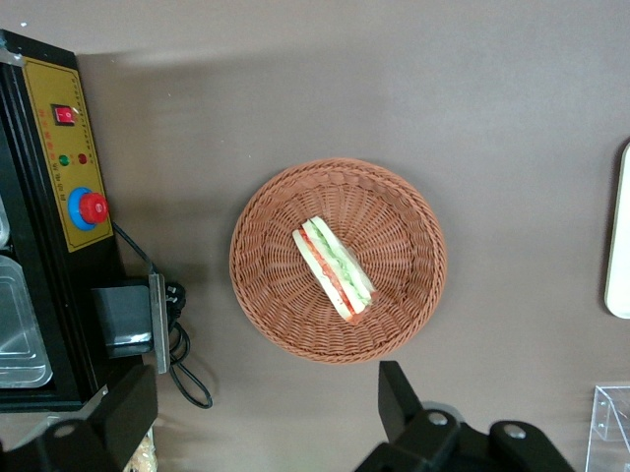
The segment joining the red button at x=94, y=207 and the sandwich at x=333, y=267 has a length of 33.4 cm.
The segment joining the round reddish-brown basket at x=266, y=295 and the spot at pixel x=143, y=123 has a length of 30.3 cm.
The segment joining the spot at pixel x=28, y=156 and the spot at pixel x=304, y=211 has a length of 33.3 cm.
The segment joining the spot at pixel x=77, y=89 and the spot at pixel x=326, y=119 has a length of 33.9 cm.
